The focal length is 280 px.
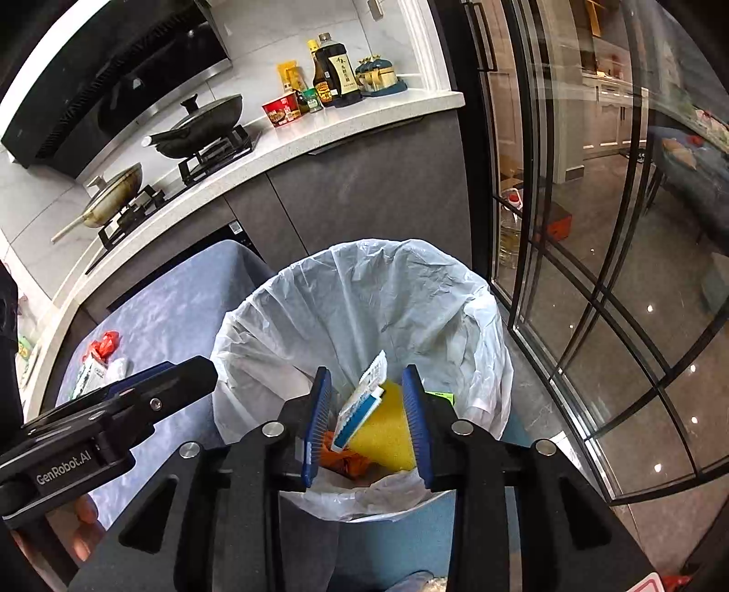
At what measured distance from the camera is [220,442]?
0.201 metres

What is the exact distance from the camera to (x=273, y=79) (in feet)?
2.606

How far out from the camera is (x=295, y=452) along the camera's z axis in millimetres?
71

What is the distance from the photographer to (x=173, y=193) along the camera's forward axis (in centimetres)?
65.1

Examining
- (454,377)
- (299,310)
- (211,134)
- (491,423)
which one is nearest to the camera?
(491,423)

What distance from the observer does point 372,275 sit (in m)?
0.305

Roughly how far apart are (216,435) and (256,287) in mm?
277

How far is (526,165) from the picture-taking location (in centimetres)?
50.4

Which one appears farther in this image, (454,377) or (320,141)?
(320,141)

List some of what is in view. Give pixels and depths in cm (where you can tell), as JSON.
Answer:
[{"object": "yellow sponge", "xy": [387, 433], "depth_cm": 27.6}, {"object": "red wrapper", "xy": [105, 344]}, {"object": "white plastic bag", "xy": [365, 292], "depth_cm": 32.4}]

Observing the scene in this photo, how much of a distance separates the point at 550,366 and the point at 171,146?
1.368 m

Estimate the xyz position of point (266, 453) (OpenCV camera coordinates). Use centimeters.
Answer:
(-2.7, 4.0, 6.6)

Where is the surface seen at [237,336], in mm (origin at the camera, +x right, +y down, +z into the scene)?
(-127, 30, 258)

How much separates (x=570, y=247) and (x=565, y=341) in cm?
29.4

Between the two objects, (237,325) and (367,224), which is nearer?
(237,325)

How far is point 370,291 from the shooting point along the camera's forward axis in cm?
32.3

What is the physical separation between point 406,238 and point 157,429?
2.520 ft

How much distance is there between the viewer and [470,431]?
7.3 cm
